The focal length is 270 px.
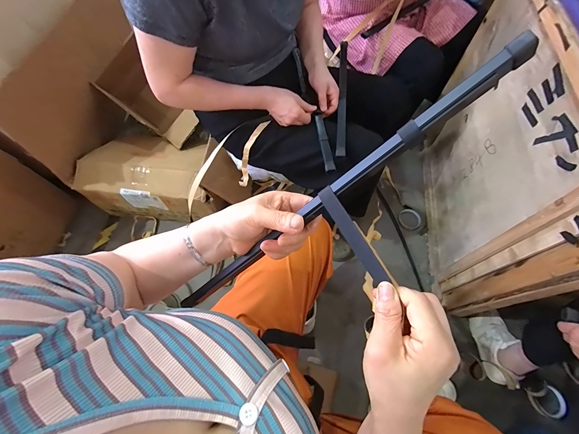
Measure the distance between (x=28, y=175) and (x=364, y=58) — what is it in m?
1.157

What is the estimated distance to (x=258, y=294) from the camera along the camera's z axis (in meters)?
0.499

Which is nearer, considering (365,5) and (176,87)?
(176,87)

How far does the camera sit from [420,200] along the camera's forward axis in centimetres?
103.6

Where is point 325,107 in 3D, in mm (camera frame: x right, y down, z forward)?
(87, -264, 642)

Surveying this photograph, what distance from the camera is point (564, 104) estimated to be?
20.31 inches

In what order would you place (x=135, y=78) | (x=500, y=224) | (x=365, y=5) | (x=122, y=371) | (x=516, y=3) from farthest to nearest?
(x=135, y=78), (x=365, y=5), (x=516, y=3), (x=500, y=224), (x=122, y=371)

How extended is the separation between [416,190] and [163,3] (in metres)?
0.974

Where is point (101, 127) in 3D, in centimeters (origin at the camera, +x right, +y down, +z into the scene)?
(-68.6, -32.6, 96.9)

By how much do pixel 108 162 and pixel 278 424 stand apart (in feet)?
3.196

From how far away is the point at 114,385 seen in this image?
183 millimetres

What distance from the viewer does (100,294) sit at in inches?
9.22

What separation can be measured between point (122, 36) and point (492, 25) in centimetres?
114.8

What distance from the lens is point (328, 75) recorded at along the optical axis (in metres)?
0.646

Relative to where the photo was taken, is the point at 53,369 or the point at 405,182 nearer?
the point at 53,369

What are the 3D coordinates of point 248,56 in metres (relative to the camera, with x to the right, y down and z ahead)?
(-0.088, -0.347, 0.573)

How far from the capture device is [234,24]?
493 millimetres

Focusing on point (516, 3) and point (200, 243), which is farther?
point (516, 3)

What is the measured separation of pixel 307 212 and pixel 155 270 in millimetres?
205

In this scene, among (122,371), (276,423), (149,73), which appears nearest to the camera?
(122,371)

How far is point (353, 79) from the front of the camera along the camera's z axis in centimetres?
74.6

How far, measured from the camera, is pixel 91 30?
761 mm

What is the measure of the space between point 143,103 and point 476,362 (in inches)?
60.28
